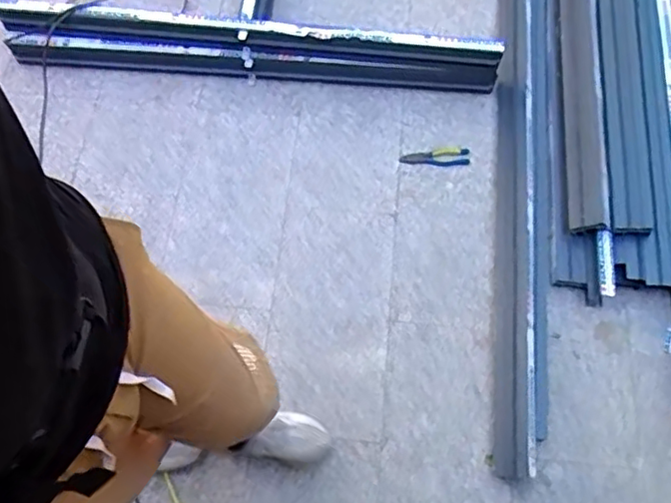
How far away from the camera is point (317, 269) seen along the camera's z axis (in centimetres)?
158.9

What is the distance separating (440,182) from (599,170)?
399 mm

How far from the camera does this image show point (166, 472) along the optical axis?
1391 millimetres

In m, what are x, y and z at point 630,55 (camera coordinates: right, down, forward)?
(0.853, -0.567, 1.806)

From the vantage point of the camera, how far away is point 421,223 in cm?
167.7

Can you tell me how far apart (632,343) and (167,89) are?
57.42 inches

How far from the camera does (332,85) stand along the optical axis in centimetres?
178.8

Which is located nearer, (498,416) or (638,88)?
(498,416)

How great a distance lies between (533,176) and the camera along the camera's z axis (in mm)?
1655

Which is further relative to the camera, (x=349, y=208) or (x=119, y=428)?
(x=349, y=208)

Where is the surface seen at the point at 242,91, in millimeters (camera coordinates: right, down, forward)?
(-277, -475, 1853)

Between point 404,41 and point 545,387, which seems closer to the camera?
point 545,387

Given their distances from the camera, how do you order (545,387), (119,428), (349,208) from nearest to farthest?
(119,428), (545,387), (349,208)

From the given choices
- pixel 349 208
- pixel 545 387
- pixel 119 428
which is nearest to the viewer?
pixel 119 428

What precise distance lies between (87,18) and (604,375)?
1.706 metres

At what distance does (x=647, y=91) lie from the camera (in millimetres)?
1736

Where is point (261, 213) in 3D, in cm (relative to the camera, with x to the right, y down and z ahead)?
(-20.0, -10.3, 167.7)

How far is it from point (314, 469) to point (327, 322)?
0.344m

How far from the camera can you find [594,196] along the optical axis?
1.539 m

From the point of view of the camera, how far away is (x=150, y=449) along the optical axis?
3.166 feet

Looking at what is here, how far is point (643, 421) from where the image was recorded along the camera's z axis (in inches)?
57.37

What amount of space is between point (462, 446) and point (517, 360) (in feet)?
0.767

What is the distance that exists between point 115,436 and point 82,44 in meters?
1.497
